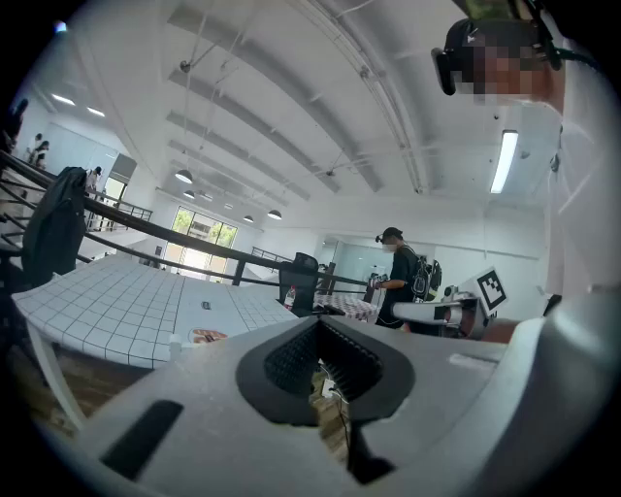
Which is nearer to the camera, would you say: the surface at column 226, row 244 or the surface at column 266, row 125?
That would be the surface at column 266, row 125.

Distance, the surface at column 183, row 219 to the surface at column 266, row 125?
Roughly 4.8 metres in a straight line.

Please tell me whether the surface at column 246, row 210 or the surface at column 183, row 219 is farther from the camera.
That's the surface at column 246, row 210.

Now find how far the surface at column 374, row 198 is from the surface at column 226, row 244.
The distance is about 5.7 metres.

